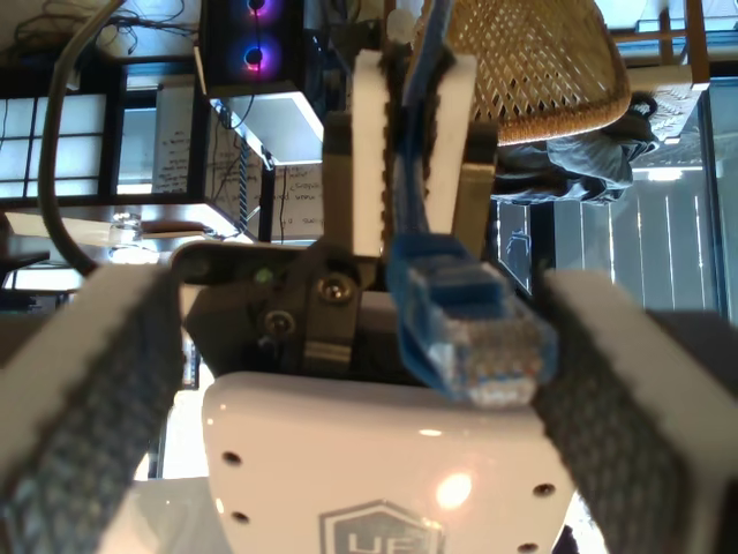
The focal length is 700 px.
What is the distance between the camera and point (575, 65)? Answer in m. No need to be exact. 1.3 metres.
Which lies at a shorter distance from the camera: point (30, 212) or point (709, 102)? Point (30, 212).
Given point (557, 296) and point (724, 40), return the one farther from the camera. Point (724, 40).
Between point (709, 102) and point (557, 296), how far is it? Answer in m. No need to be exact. 2.8 metres.
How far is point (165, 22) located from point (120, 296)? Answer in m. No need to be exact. 2.2 metres.
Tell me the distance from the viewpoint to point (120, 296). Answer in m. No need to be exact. 0.1 metres.
